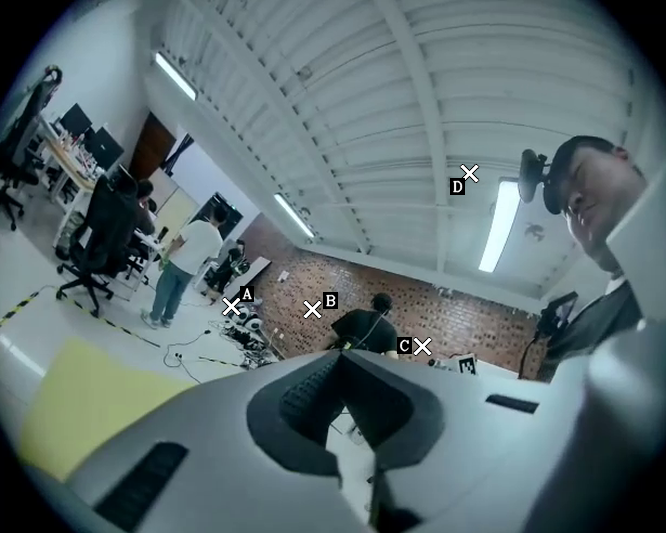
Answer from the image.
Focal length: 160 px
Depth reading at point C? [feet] Approximately 6.9 ft
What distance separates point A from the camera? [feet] Approximately 14.2 ft
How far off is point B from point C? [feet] Approximately 7.4 ft
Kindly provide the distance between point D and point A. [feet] Approximately 19.0 ft
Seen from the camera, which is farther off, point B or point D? Point B
